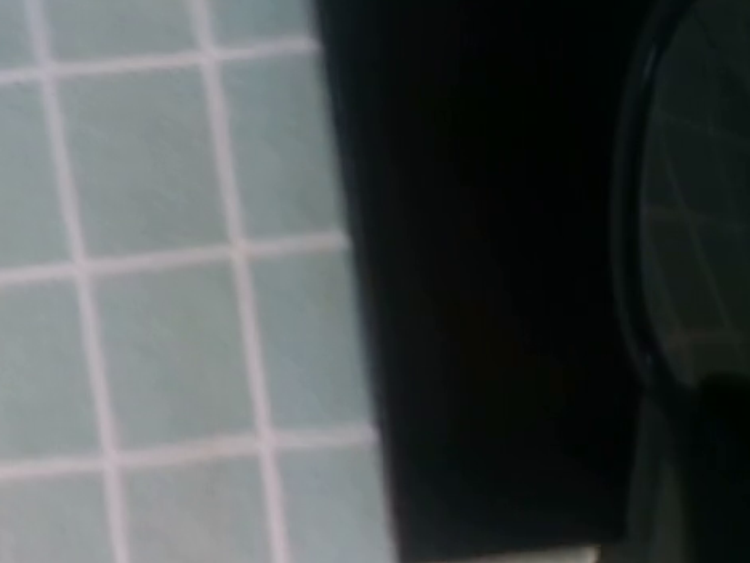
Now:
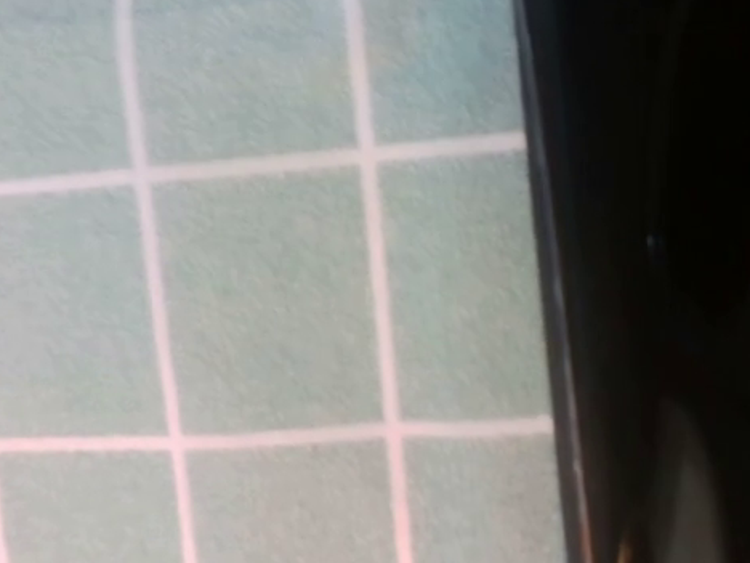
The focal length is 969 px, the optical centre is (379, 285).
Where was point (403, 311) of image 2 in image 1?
[237, 159]
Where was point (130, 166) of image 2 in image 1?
[37, 63]
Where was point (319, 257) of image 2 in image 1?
[177, 124]
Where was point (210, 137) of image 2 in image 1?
[95, 43]
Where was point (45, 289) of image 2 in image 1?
out of view
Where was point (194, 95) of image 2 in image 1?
[82, 14]
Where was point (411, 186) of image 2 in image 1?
[237, 73]
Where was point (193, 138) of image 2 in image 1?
[82, 44]
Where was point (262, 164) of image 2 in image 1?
[133, 61]
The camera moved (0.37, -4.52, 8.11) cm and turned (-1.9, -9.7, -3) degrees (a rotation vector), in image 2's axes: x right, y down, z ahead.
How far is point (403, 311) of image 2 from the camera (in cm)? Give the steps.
Same point in image 1: (237, 159)
Lens distortion: small
With the camera's turn undone = (237, 159) rotated by (1.9, 9.7, 3) degrees = (409, 125)
Disparity in y = 125 - 311 = -186 px
Pixels from centre = 125 - 285 = -160 px
Depth = (focal length * move down - pixels from centre * move ahead) / disparity = (969 * (-4.52) - (-160) * 8.11) / (-186) = (-4379.88 - (-1297.6)) / (-186) = -3082.28 / (-186) = 16.6 cm
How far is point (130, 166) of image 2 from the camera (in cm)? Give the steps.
Same point in image 1: (37, 63)
Lens distortion: small
With the camera's turn undone = (37, 63) rotated by (1.9, 9.7, 3) degrees = (223, 26)
Disparity in y = 26 - 166 = -140 px
Pixels from centre = 26 - 285 = -259 px
Depth = (focal length * move down - pixels from centre * move ahead) / disparity = (969 * (-4.52) - (-259) * 8.11) / (-140) = (-4379.88 - (-2100.49)) / (-140) = -2279.39 / (-140) = 16.3 cm
